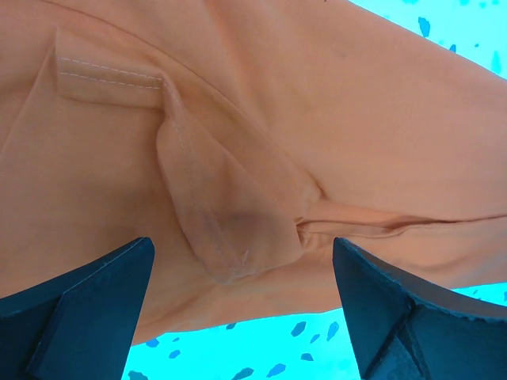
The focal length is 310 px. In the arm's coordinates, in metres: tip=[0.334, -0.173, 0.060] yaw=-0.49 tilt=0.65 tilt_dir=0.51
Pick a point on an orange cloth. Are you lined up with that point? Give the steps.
Orange cloth: pixel (242, 132)
Spot straight below the gripper: (216, 213)
Error right in the image ≈ 0.017 m
Error up in the image ≈ 0.047 m
Image right, in the arm's axes = (cos(yaw), sin(yaw)) = (cos(-0.49), sin(-0.49)) = (0.882, -0.471)
Image up, in the arm's axes = (-sin(yaw), cos(yaw)) = (0.471, 0.882)
Move = error right × image right + error up × image up = 0.017 × (0.882, -0.471) + 0.047 × (0.471, 0.882) = (0.037, 0.033) m
Target = tip + move = (0.334, -0.173) + (0.037, 0.033) = (0.371, -0.140) m
Distance to move = √(0.037² + 0.033²) = 0.050 m
Lined up (within 0.02 m)? 0.050 ≥ 0.02, so no
